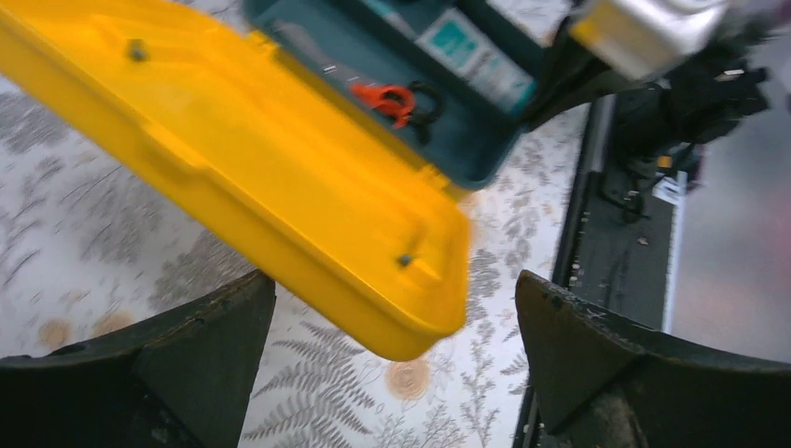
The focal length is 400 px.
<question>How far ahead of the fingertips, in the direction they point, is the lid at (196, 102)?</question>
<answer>It's 10.5cm.</answer>
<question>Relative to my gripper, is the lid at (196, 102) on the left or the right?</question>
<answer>left</answer>
